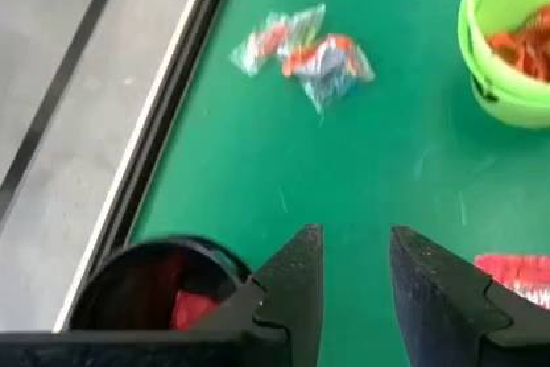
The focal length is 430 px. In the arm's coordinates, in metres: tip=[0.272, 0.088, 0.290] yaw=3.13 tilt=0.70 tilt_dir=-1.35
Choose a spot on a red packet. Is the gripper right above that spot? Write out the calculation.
Red packet: pixel (533, 276)
Where the gripper would land: (395, 294)
Error right in the image ≈ 0.117 m
Error up in the image ≈ 0.012 m
Image right, in the arm's axes = (cos(yaw), sin(yaw)) = (cos(3.13), sin(3.13)) = (-1.000, 0.012)
Image up, in the arm's axes = (-sin(yaw), cos(yaw)) = (-0.012, -1.000)
Move = error right * image right + error up * image up = 0.117 * (-1.000, 0.012) + 0.012 * (-0.012, -1.000) = (-0.117, -0.011) m
New position = tip + move = (0.272, 0.088) + (-0.117, -0.011) = (0.155, 0.077) m
Length of the move = sqrt((-0.117)^2 + (-0.011)^2) = 0.118 m
Lined up (within 0.02 m)? 0.118 >= 0.02, so no
